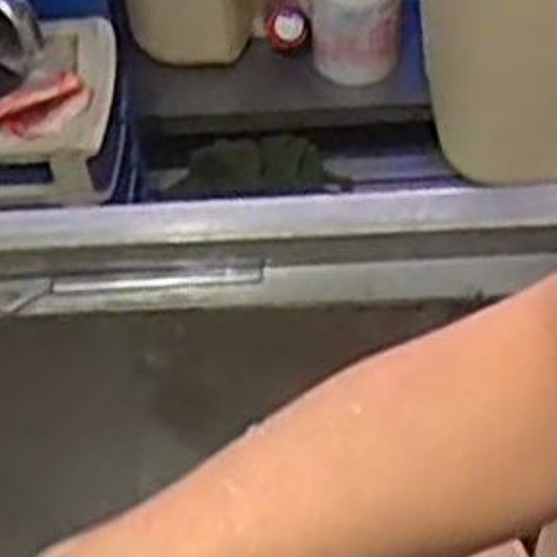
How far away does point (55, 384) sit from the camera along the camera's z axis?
102.3cm

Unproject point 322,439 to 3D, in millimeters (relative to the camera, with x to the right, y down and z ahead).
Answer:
(14, 52, 403)

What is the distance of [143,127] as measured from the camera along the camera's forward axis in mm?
1074

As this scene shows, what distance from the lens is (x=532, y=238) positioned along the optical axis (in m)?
0.659

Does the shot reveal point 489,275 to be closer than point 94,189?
Yes

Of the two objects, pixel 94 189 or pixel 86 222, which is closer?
pixel 86 222

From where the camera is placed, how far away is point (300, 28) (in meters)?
1.111

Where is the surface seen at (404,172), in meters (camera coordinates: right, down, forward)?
(0.110, -0.093, 1.050)

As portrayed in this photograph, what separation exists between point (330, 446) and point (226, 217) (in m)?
0.280

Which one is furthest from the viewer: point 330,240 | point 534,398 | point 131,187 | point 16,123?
point 131,187

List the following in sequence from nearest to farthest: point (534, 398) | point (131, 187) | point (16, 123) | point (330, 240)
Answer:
point (534, 398), point (330, 240), point (16, 123), point (131, 187)

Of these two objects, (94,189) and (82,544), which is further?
(94,189)

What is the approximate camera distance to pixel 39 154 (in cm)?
86.1

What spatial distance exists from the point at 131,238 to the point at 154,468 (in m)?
0.449

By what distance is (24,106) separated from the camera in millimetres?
861

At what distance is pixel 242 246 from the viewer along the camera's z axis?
2.188 ft

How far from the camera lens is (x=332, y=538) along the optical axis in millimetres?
395

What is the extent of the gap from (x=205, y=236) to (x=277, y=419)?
258 mm

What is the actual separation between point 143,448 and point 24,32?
1.365ft

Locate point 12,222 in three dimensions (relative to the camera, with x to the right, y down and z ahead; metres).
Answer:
(-0.147, -0.031, 0.671)

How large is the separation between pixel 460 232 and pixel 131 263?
182 mm

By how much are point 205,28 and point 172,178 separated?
0.167 meters

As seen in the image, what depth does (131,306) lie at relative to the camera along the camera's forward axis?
0.673 meters
